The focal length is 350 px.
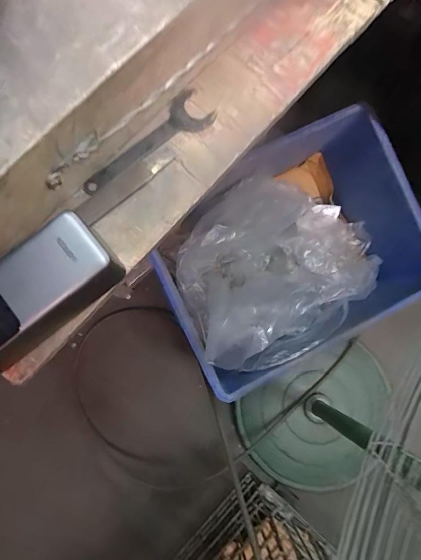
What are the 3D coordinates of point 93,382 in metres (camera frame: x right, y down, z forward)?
(-0.361, 0.318, 1.079)

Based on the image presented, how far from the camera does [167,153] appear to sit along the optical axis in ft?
1.000

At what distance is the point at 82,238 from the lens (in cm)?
24.5

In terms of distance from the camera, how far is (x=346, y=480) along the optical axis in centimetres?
87.6

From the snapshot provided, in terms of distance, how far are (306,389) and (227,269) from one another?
38.3 cm

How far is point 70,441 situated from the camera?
1.008m

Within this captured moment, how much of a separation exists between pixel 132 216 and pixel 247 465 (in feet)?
2.792

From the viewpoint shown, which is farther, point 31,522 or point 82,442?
point 82,442

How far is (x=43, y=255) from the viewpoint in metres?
0.241

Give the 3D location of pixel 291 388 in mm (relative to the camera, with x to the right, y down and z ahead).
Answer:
(211, 283, 911)

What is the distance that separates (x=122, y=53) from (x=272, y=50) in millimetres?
154

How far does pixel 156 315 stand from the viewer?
100.2 centimetres

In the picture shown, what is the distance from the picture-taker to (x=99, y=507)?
920mm

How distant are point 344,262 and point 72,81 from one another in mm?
770

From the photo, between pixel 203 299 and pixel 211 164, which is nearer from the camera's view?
pixel 211 164

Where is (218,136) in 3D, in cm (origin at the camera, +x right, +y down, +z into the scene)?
(0.7, -12.8, 31.1)

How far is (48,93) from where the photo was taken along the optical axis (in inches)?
9.23

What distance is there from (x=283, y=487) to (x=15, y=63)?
3.375 ft

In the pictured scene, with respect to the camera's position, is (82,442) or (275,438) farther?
(82,442)

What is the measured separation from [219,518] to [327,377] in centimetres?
42.6

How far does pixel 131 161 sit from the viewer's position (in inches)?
11.92

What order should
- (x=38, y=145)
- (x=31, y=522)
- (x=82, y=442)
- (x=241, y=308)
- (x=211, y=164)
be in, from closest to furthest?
(x=38, y=145), (x=211, y=164), (x=241, y=308), (x=31, y=522), (x=82, y=442)

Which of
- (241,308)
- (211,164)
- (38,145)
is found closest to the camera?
(38,145)
